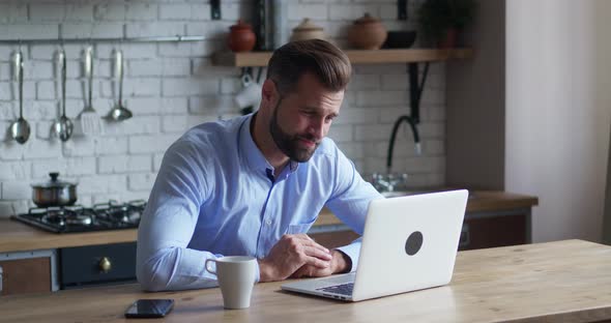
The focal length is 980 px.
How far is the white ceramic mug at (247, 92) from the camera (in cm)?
433.2
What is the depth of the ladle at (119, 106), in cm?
416.8
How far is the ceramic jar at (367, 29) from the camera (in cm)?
446.9
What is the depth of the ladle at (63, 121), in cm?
407.4
